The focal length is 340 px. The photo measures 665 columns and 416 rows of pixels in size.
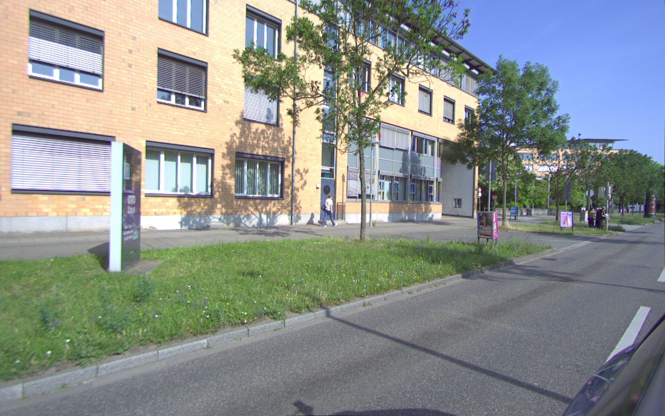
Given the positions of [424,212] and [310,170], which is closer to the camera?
[310,170]

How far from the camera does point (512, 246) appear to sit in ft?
36.3

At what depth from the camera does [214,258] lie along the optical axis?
311 inches

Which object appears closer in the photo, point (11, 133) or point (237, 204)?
point (11, 133)

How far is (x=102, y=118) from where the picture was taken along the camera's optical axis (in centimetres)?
1218

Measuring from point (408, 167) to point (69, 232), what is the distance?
20176 mm

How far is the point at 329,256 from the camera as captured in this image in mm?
8889

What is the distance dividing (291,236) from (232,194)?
14.4 ft

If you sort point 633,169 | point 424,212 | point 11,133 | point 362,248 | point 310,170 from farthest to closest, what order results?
point 633,169 > point 424,212 > point 310,170 > point 11,133 > point 362,248

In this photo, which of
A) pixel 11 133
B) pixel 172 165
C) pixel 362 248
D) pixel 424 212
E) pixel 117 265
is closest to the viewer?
pixel 117 265

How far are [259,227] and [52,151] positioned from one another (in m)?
7.82

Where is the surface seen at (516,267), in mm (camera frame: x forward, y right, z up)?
(8755, 4808, -1556)

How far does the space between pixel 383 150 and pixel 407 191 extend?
383 cm

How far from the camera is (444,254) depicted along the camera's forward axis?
9.00m

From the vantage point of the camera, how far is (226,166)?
15.4 metres

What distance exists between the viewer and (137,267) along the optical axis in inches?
273

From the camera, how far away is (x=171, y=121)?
13.8 metres

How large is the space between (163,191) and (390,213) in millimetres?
14743

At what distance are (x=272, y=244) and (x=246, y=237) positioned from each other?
2477 mm

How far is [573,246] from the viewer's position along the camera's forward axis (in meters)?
13.9

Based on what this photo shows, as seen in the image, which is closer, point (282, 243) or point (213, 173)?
point (282, 243)

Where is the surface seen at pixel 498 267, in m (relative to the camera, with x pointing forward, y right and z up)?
(8.73, 4.32, -1.56)

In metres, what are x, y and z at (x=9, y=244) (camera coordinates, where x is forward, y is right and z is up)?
(9.01, -8.35, -1.01)
